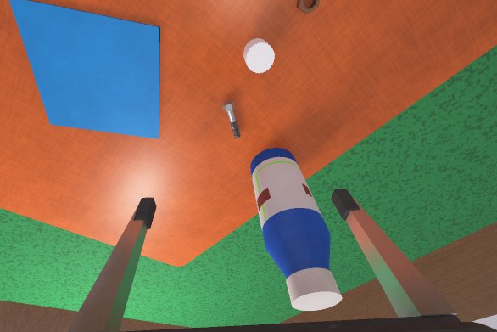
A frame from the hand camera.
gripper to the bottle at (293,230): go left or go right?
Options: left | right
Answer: right
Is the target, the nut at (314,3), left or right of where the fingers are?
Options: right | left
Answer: right
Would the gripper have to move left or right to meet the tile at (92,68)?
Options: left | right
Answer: left
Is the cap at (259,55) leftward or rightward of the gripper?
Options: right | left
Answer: right
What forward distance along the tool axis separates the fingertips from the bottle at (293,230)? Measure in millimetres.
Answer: 7 mm
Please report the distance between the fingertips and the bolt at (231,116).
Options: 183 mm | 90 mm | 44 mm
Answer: 90 mm
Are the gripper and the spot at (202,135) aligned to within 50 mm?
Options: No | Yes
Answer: Yes
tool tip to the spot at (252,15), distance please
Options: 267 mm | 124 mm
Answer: 124 mm
